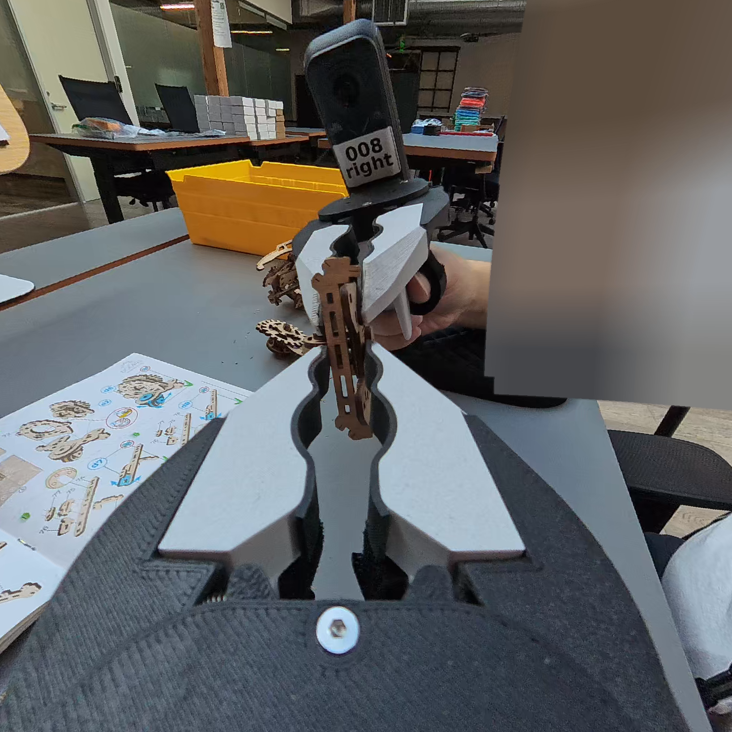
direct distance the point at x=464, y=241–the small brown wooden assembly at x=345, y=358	138.7 inches
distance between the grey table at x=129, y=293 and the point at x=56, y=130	192.5 inches
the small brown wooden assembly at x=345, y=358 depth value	5.4 inches
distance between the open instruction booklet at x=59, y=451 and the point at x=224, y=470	8.3 inches
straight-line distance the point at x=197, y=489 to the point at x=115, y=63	231.4 inches
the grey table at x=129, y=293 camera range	16.3 inches
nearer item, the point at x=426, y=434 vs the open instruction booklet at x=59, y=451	the point at x=426, y=434
